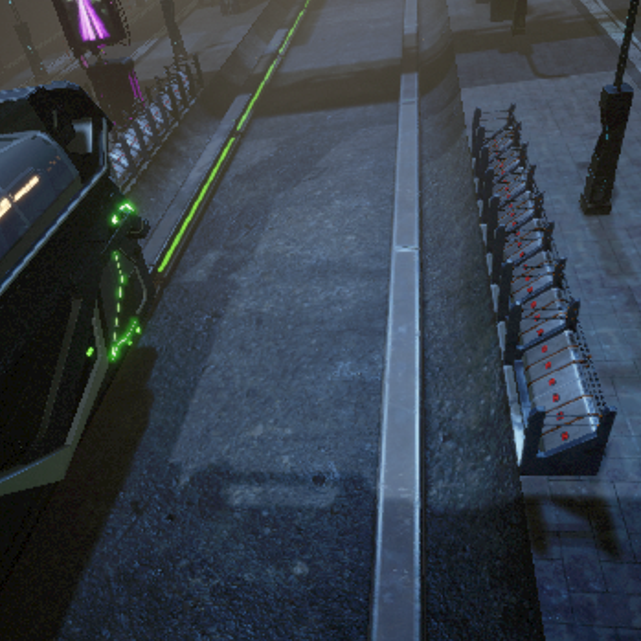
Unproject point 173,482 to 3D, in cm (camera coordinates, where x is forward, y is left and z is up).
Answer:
(1030, 269, -297)

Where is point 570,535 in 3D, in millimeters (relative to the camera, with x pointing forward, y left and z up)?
(7418, -3209, -2789)

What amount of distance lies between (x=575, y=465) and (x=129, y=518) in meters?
7.19

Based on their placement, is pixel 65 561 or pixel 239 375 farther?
pixel 239 375

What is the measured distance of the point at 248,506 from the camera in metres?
9.67

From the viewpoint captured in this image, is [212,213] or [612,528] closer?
[612,528]

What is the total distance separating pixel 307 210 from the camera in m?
18.2

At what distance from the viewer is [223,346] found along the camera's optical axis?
1337 centimetres

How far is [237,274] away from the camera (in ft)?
51.8

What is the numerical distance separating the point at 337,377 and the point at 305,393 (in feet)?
2.49

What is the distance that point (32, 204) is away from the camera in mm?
10540

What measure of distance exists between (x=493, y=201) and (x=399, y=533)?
711 cm

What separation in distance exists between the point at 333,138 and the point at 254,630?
59.6 feet

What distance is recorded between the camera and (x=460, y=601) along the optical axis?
774 cm

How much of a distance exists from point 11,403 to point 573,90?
1858 centimetres

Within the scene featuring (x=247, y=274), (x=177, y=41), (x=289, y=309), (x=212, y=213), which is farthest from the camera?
(x=177, y=41)

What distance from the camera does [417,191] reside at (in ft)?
54.1

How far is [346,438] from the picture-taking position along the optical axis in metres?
10.7

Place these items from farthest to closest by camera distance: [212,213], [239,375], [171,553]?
1. [212,213]
2. [239,375]
3. [171,553]

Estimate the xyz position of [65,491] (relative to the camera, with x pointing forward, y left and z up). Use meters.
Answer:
(10.42, 4.78, -3.20)

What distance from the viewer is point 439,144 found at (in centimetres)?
1998

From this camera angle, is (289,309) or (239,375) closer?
(239,375)

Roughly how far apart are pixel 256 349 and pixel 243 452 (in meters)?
3.02
